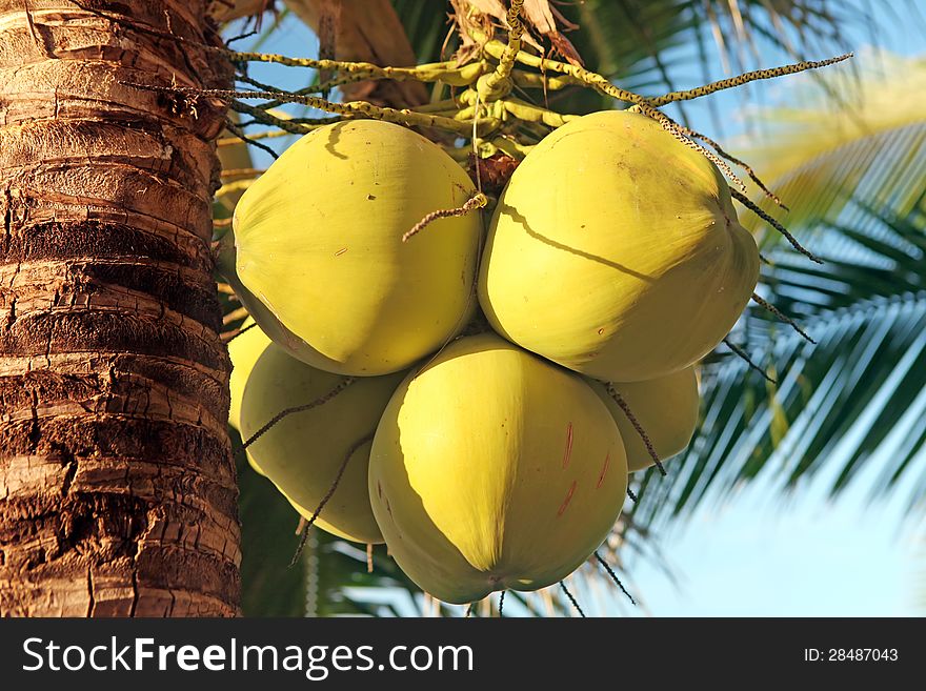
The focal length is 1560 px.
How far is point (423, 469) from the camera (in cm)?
123.9
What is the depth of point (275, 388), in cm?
138.7
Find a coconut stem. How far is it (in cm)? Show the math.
Pixel: (319, 104)
Edges: (120, 82), (496, 126)
Apparent span = sqrt((496 - 120)**2 + (126 - 82)**2) = 379 px
Physical span ~ 32.4 cm
Distance = focal length * physical span / apparent span = 1560 * 32.4 / 379 = 133.4 cm
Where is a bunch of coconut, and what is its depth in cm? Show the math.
Pixel: (504, 389)
Edges: (235, 423), (752, 242)
Apparent span = sqrt((752 - 235)**2 + (423 - 242)**2) = 548 px
Physical span ~ 44.0 cm
Distance = focal length * physical span / apparent span = 1560 * 44.0 / 548 = 125.3 cm
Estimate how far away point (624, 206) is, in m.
1.214
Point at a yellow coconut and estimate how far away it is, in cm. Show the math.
Pixel: (616, 251)
Edges: (496, 211), (750, 293)
Apparent span = sqrt((750 - 496)**2 + (293 - 211)**2) = 267 px
Physical span ~ 21.0 cm
Distance = focal length * physical span / apparent span = 1560 * 21.0 / 267 = 122.7 cm
